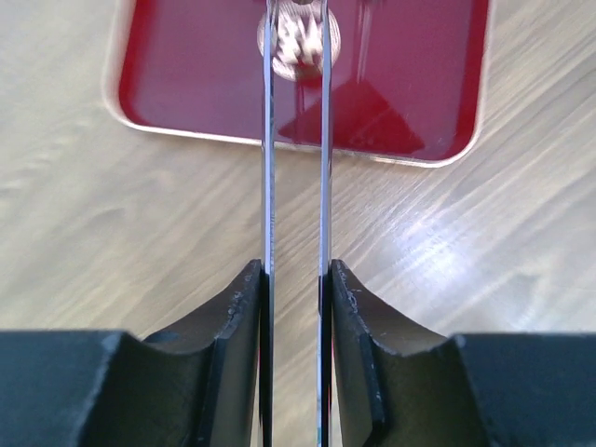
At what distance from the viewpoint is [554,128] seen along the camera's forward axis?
22.1 cm

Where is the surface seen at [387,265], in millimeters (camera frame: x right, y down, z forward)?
(53, 24, 224)

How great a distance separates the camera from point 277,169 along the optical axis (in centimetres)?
23.4

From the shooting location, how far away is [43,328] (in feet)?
0.811

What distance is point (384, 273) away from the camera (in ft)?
0.737

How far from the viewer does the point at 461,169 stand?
0.734ft

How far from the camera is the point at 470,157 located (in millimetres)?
224

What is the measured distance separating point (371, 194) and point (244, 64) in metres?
0.119

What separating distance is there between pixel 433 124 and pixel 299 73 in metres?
0.092

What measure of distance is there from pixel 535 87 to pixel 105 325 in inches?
12.45

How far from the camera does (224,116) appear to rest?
0.238 m

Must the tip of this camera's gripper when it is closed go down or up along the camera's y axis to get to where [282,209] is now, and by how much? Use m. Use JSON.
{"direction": "up", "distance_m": 0.029}

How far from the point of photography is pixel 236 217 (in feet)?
0.768

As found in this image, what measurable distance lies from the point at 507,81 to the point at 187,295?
243 millimetres

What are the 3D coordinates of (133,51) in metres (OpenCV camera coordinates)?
(-0.111, -0.116, 0.240)

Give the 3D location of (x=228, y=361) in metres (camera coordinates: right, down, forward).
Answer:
(-0.016, 0.029, 0.078)

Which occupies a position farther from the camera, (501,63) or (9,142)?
(9,142)

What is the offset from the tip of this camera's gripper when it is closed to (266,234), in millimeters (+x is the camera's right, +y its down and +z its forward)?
(-20, -13, 80)

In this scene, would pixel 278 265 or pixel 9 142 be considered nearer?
pixel 278 265

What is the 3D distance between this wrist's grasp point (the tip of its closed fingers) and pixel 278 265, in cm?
8.2

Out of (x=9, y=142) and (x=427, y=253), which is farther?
(x=9, y=142)

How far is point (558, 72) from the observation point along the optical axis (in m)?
0.223

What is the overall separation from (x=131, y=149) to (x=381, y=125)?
166 millimetres

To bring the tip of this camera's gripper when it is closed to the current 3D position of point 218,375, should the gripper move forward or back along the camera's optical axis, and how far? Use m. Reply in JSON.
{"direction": "back", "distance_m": 0.080}

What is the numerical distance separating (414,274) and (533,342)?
0.644 ft
